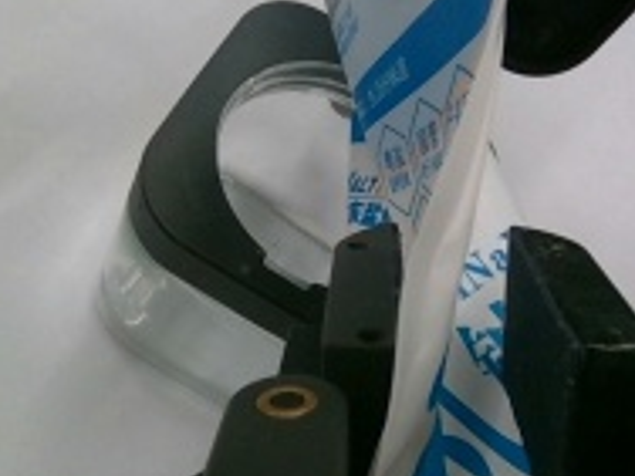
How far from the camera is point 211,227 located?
5.81 inches

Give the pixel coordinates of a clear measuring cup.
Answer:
[211,234]

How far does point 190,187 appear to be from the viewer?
0.15 m

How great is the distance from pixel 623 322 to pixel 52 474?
0.16 meters

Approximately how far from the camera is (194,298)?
0.739 feet

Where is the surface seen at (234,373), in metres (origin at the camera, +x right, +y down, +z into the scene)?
(-0.024, 0.041, 0.221)

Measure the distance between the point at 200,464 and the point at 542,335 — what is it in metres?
0.14

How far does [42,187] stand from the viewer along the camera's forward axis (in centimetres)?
22.4

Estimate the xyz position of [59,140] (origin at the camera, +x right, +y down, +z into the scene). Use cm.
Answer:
(-7.7, -2.9, 23.1)

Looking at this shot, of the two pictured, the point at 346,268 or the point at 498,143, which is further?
the point at 498,143

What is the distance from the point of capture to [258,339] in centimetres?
22.8

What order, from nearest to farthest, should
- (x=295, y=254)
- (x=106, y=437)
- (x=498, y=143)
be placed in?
(x=106, y=437), (x=295, y=254), (x=498, y=143)

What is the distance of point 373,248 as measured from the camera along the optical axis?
0.10m

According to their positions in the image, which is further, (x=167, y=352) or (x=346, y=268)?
(x=167, y=352)

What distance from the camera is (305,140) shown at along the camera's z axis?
266 mm

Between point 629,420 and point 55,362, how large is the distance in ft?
0.55

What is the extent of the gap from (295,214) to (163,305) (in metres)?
0.06

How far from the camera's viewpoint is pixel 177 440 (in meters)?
0.21
